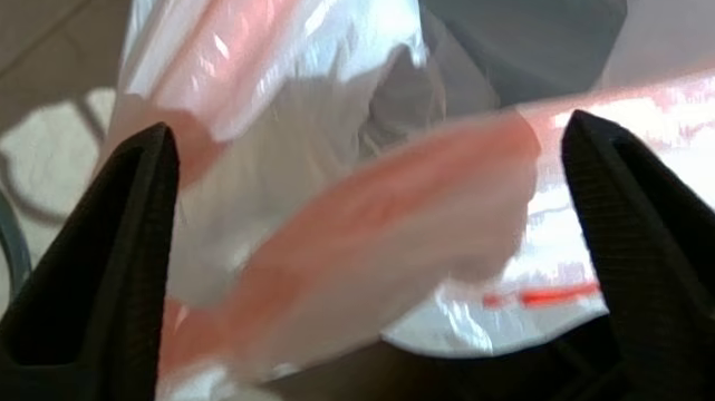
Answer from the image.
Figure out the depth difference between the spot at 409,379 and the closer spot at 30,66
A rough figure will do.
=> 241 mm
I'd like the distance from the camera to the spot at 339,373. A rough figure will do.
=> 609 mm
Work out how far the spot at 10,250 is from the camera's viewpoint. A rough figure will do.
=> 434 mm
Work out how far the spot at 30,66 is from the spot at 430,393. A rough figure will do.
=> 426 mm
